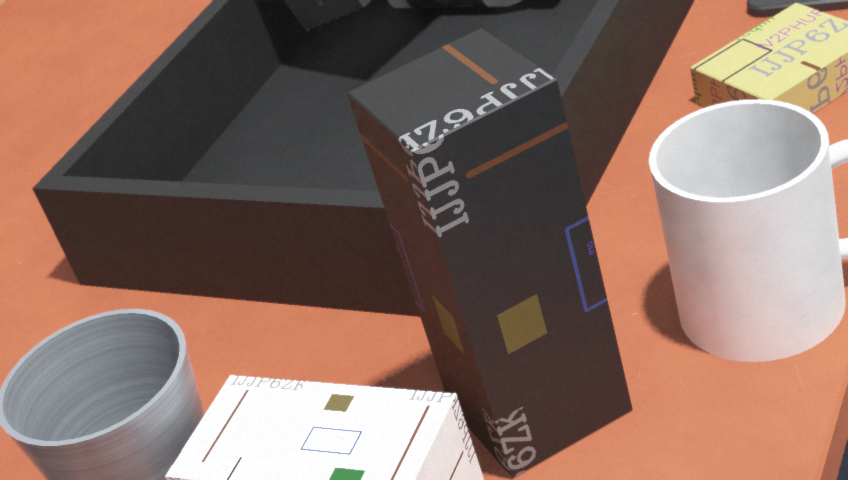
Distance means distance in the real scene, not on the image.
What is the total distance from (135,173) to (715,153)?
1.264 ft

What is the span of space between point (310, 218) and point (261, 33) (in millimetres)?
299

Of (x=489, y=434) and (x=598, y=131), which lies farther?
(x=598, y=131)

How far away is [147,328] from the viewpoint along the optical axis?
0.703 meters

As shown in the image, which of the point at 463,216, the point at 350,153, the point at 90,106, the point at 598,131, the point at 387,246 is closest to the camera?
the point at 463,216

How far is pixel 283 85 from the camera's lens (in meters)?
1.050

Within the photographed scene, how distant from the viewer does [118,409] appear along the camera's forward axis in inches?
28.69

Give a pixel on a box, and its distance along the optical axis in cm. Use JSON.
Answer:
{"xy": [496, 244], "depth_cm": 62.4}

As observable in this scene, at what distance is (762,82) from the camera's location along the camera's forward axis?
855 millimetres

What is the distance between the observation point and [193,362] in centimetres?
82.4

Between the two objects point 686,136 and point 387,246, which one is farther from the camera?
point 387,246

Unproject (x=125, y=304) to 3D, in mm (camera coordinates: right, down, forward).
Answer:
(-179, 39, 886)

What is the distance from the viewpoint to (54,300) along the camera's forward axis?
2.981ft

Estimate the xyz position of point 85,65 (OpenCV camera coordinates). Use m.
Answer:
(-0.267, -0.138, 1.165)

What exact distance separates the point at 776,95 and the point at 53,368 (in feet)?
1.401

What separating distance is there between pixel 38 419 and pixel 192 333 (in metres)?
0.160

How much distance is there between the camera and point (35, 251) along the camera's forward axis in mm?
960

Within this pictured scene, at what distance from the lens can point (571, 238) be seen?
641 mm
